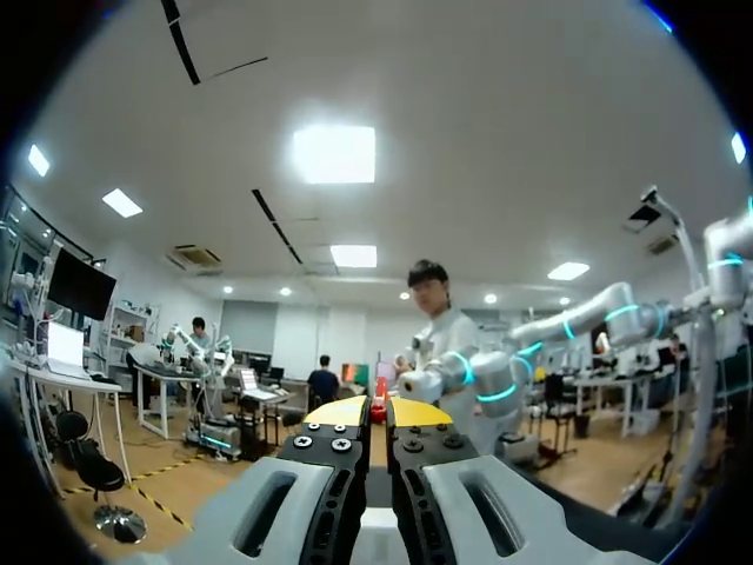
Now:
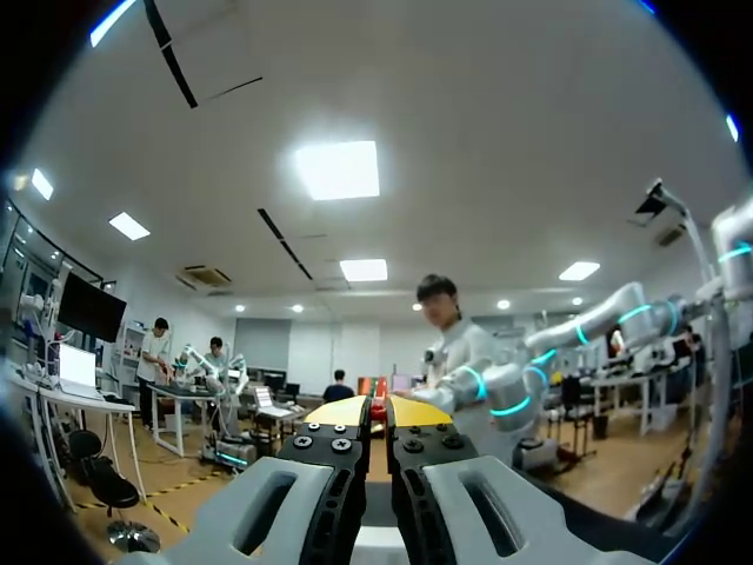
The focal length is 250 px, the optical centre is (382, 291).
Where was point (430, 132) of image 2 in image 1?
[429, 123]
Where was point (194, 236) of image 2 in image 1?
[186, 215]
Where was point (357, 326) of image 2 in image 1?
[343, 312]
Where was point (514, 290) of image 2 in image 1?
[502, 285]
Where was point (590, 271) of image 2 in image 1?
[579, 272]
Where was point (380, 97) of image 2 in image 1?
[383, 85]
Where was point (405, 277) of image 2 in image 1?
[394, 265]
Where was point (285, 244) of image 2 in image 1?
[277, 226]
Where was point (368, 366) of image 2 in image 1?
[353, 352]
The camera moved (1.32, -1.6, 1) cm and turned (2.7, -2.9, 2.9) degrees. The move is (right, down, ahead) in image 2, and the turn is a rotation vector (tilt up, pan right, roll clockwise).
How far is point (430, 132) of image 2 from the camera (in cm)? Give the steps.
Match in image 1: (429, 123)
Lens distortion: too large to triangulate
Estimated depth ≈ 145.2 cm
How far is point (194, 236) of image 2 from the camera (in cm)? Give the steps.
Match in image 1: (186, 215)
Lens distortion: too large to triangulate
Estimated depth ≈ 239.6 cm
